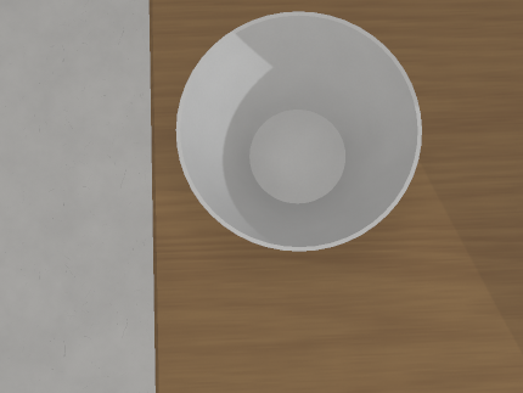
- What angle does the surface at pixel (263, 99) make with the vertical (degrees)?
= 30
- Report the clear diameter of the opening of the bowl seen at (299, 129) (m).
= 0.106
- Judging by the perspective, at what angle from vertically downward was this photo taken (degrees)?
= 11
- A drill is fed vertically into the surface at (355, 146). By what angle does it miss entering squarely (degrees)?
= 60
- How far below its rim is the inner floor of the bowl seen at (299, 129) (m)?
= 0.053
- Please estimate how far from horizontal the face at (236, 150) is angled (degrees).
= 60
